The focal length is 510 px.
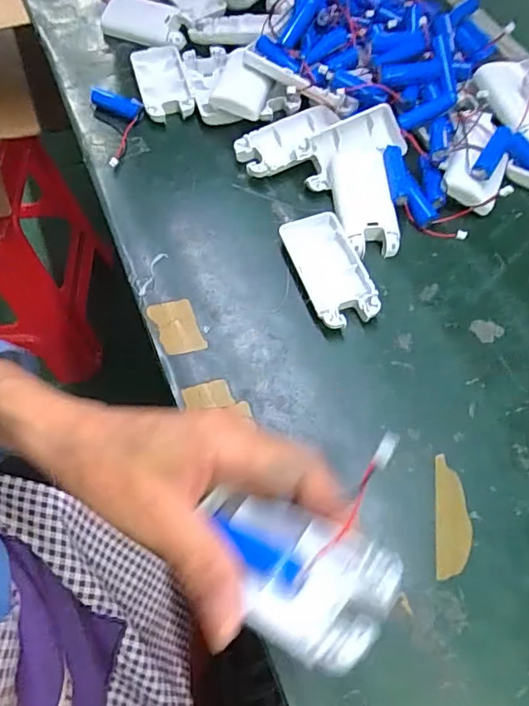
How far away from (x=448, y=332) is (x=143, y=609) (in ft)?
1.270

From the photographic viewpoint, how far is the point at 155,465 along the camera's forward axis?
209 mm

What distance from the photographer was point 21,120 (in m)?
0.673

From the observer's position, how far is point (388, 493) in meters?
0.311

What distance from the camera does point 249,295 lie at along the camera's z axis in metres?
0.373

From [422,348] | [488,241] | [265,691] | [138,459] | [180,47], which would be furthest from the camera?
[265,691]

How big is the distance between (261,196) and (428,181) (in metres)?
0.132

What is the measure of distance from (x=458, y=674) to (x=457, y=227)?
29.2 cm

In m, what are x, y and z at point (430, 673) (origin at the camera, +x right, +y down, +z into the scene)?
(0.087, 0.168, 0.269)

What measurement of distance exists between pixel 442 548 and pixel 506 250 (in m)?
0.224

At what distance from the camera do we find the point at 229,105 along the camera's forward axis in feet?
1.412

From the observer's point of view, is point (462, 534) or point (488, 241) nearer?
point (462, 534)

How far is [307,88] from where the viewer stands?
0.426 m

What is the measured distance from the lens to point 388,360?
1.152 feet

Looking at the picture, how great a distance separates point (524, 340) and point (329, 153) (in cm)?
20.4

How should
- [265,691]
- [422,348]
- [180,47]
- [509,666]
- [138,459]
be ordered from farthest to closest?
[265,691], [180,47], [422,348], [509,666], [138,459]

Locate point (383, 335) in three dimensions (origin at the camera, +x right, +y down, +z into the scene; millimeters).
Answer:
(82, -12, 360)

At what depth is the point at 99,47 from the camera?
0.512 metres

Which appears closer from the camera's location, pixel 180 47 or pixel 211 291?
pixel 211 291

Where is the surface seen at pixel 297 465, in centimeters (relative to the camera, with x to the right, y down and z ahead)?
(1.4, 4.7, 21.4)

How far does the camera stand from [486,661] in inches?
10.67

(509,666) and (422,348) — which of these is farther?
(422,348)

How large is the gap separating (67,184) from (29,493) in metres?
0.837
